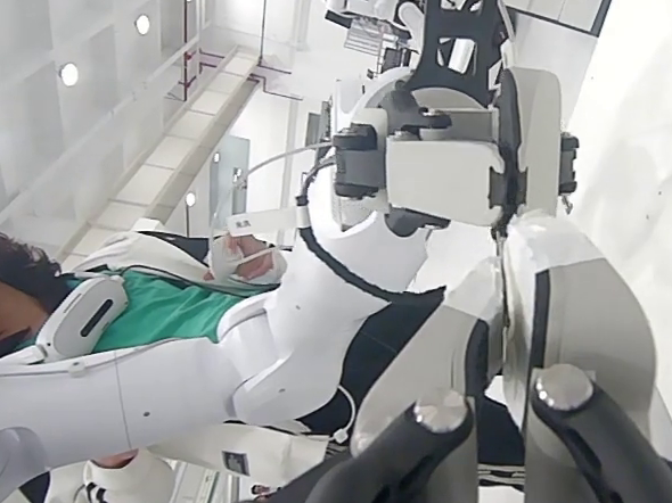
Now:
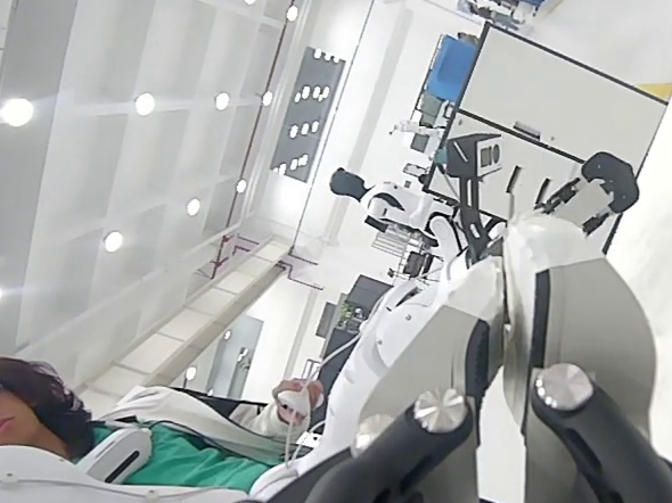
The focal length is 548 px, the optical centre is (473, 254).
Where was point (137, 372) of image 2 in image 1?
[136, 205]
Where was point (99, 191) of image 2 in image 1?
[36, 22]
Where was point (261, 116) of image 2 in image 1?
out of view
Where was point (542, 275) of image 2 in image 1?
moved
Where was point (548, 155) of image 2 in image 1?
out of view
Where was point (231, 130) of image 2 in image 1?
out of view
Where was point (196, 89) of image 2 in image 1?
out of view
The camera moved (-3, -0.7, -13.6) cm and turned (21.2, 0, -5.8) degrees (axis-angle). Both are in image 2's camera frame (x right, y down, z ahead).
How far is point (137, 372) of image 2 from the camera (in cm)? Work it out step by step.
Match in image 1: (136, 205)
Lens distortion: too large to triangulate
Estimated depth ≈ 522.0 cm
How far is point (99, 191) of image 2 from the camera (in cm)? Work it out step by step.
Match in image 1: (36, 22)
Lens distortion: too large to triangulate
Estimated depth ≈ 431.9 cm
